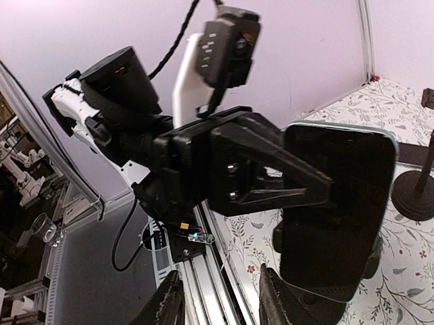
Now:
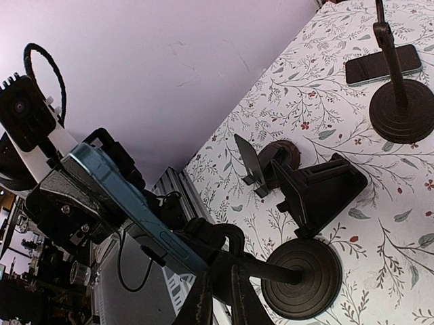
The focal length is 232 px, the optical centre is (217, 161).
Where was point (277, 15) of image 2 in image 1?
[333, 73]
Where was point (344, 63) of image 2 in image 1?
hidden
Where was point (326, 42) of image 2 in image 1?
[368, 116]
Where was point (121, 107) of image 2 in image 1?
[171, 85]
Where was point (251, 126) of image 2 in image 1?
hidden
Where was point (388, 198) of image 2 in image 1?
[391, 255]
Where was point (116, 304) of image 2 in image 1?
[78, 274]
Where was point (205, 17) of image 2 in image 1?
[281, 46]
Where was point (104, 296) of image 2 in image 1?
[62, 261]
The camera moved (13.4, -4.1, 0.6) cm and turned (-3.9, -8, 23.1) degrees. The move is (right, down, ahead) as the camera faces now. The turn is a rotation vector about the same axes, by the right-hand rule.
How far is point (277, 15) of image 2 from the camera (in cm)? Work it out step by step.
In image 1: (333, 73)
Lens distortion: too large to triangulate
Estimated depth ≈ 57.6 cm
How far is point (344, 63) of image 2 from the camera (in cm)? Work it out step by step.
In image 1: hidden, so can't triangulate
Estimated depth ≈ 38.2 cm
